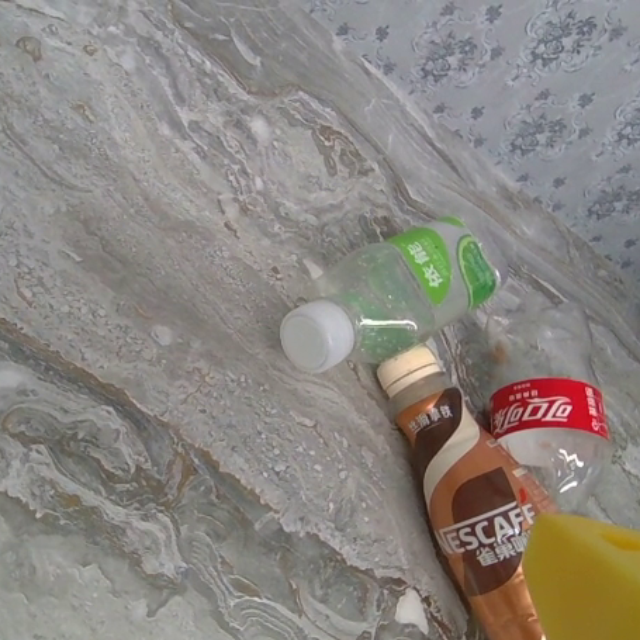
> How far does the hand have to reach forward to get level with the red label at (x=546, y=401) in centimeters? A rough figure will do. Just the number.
20
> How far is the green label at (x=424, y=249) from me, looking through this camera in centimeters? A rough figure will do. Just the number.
29
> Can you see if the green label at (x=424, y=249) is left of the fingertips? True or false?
False
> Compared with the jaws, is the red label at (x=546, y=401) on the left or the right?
right
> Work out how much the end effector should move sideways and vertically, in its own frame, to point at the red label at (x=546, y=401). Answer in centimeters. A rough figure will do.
17 right, 9 down
